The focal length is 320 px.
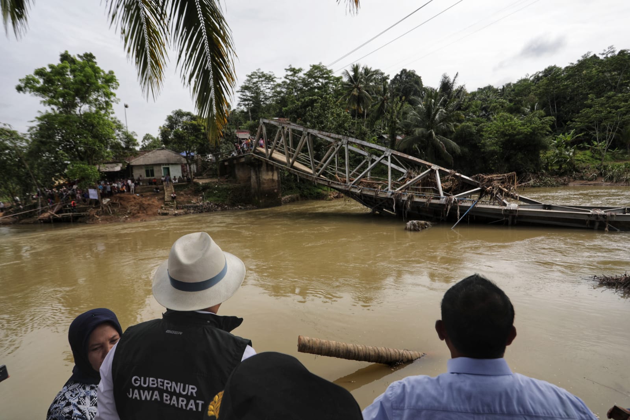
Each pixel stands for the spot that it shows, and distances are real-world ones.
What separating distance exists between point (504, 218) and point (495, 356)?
11.0m

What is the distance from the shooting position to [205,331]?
127cm

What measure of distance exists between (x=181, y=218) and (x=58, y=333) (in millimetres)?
14205

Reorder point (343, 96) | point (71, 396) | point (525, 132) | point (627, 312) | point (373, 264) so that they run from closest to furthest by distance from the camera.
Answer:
point (71, 396) → point (627, 312) → point (373, 264) → point (525, 132) → point (343, 96)

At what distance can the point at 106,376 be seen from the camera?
1.28 metres

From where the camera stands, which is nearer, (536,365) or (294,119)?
(536,365)

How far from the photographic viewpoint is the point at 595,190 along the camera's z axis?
801 inches

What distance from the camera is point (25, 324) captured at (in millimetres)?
5270

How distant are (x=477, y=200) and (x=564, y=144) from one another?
2416 cm

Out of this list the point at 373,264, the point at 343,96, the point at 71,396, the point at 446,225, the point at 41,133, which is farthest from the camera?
the point at 343,96

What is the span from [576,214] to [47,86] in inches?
945

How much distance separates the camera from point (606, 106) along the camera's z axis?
1035 inches

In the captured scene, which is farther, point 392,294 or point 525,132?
point 525,132

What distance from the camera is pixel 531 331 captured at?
12.7ft

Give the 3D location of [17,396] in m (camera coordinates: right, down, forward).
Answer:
(-3.11, 1.95, 3.34)

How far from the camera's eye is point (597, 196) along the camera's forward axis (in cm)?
1778

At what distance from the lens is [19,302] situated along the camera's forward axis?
644 cm

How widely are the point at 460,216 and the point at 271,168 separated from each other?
42.6ft

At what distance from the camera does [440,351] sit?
11.5 feet

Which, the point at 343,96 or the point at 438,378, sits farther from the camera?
the point at 343,96

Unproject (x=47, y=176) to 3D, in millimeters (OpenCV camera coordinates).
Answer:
(-15846, -1970, 18906)

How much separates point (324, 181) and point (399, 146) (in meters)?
13.8

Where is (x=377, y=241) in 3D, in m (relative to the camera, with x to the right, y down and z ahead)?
(1.90, 0.96, 9.80)
